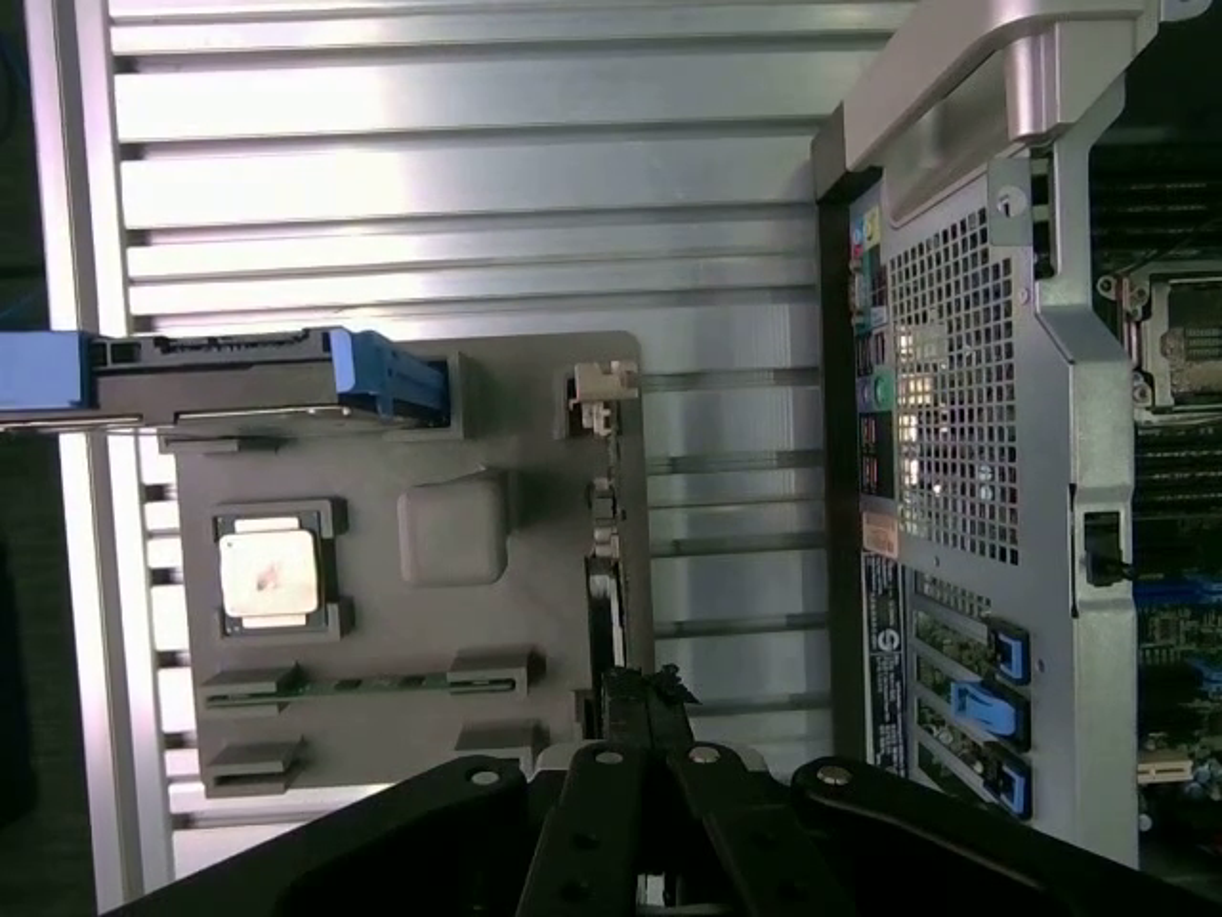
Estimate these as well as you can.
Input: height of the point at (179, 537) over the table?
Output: Its height is 0 mm.
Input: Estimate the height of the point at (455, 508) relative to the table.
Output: It's 148 mm up.
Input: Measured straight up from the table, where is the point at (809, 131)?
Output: Its height is 0 mm.
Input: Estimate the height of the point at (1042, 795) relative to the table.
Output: It's 153 mm up.
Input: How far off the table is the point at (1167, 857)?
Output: Its height is 31 mm.
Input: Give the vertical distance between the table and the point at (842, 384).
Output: Its height is 17 mm.
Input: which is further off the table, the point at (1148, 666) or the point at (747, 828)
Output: It's the point at (747, 828).
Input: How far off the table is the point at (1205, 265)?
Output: Its height is 18 mm.
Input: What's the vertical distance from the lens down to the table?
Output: The camera is at 360 mm.
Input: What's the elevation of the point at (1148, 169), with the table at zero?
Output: It's 19 mm up.
